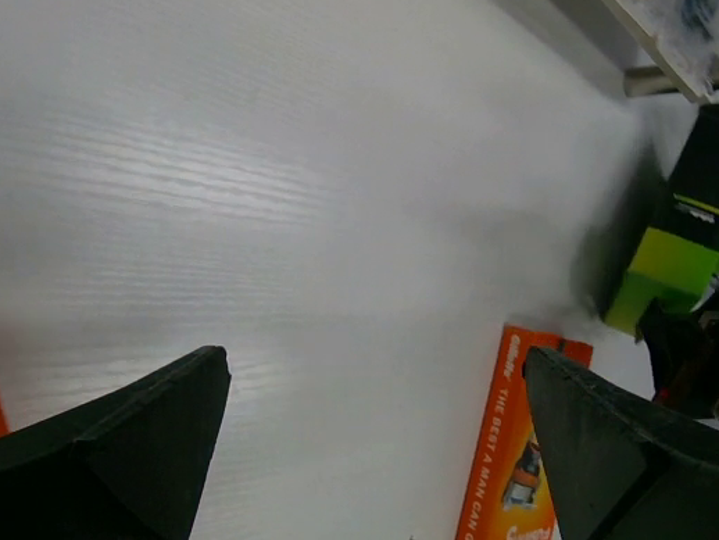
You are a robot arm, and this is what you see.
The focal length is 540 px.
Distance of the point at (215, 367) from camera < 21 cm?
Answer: yep
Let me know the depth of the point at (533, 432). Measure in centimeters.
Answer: 37 cm
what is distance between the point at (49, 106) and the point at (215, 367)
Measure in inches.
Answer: 4 in
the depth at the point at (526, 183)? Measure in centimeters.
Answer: 37 cm
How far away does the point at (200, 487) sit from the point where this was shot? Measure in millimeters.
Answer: 130 mm
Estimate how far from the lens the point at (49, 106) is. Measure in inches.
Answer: 7 in
